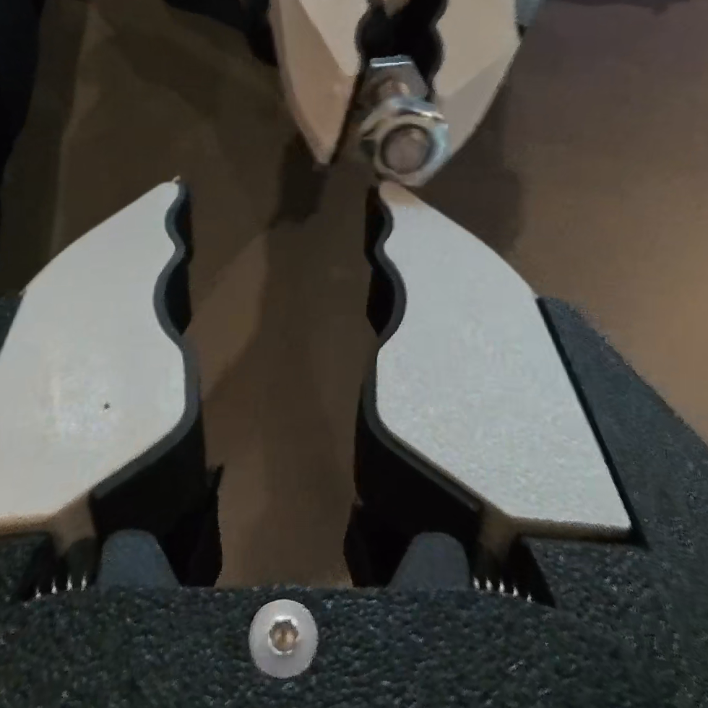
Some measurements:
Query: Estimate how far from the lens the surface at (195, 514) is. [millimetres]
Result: It's 241 mm away.
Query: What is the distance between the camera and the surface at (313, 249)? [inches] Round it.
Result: Roughly 10 in.
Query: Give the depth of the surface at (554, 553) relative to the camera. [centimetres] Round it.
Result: It's 7 cm away.
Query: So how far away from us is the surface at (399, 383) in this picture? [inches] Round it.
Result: 3 in or so.
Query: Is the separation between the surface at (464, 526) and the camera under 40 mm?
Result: Nope.
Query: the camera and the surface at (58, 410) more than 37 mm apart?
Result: Yep.
